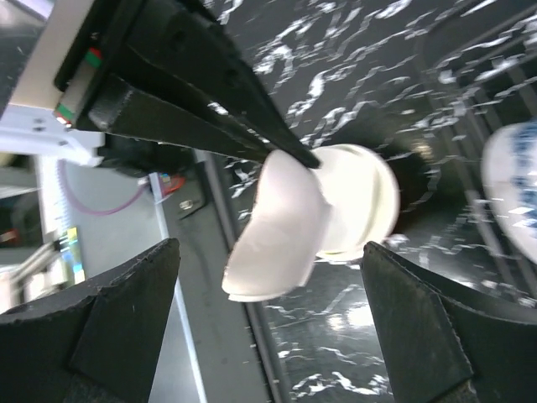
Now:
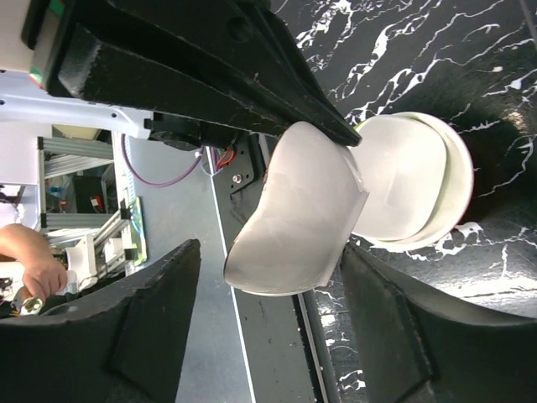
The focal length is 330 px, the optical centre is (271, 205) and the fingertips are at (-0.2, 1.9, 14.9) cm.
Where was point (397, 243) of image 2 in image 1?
[341, 254]
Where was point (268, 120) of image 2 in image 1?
[250, 148]
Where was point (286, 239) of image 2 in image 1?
[276, 244]
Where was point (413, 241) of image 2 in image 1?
[352, 252]
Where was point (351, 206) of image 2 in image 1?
[321, 217]
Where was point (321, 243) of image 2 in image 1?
[301, 249]
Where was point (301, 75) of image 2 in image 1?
[275, 113]
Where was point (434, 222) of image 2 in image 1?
[368, 235]
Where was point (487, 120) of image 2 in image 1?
[401, 151]
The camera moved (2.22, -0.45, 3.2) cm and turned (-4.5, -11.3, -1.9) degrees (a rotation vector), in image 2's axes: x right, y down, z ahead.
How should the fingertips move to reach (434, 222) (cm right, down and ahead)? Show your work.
Match in image 1: (368, 235)
Lens distortion: small
With the camera's turn undone = (368, 235) rotated by (4.5, 11.3, 1.9) degrees = (443, 215)
Disparity in x = 443 - 434 = 9 px, too small to triangulate
Depth ≈ 26.5 cm
Right of the camera = (x - centre x) · depth / focal length = (434 - 271) · 26.5 / 330 = 13.1 cm
Down from the camera = (y - centre y) · depth / focal length = (222 - 205) · 26.5 / 330 = 1.4 cm
From the fingertips = (right, down, depth) - fingertips = (13.1, 1.4, 26.5) - (-0.2, 1.9, 14.9) = (13.3, -0.5, 11.6) cm
Between the fingers? no
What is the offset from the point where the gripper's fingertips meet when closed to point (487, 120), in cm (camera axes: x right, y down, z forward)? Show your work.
Match in image 1: (401, 151)
Lens distortion: small
With the camera's turn undone = (401, 151) rotated by (4.5, 11.3, 1.9) degrees = (489, 123)
Disparity in y = 123 - 120 = 3 px, too small to triangulate
Depth ≈ 28.1 cm
Right of the camera ≈ 18.7 cm
Down from the camera ≈ -7.3 cm
From the fingertips = (right, down, depth) - fingertips = (18.7, -7.3, 28.1) - (-0.2, 1.9, 14.9) = (18.9, -9.2, 13.2) cm
Between the fingers? no
